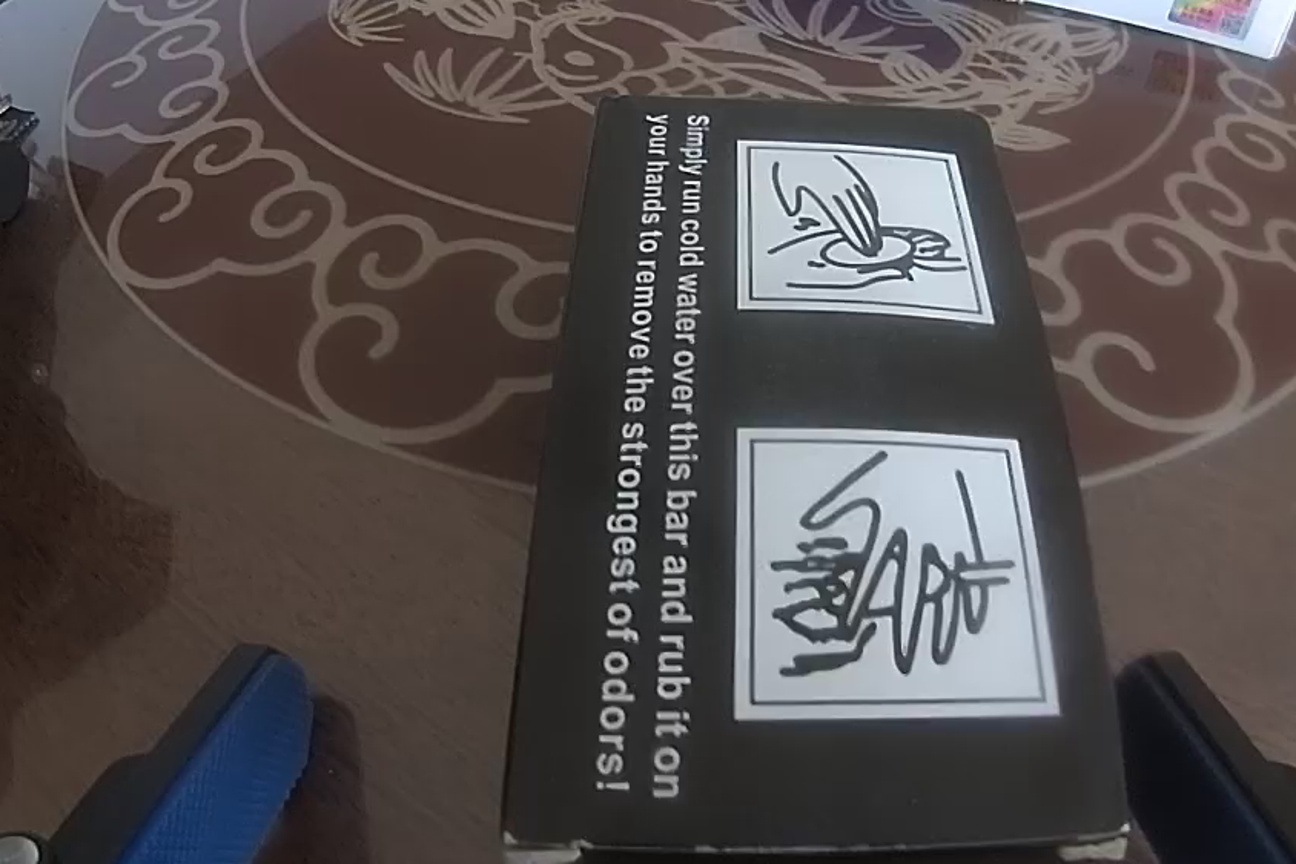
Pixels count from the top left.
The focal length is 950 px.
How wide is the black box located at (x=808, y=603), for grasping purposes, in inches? approx. 2 in
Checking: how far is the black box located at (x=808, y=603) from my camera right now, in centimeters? approx. 8 cm
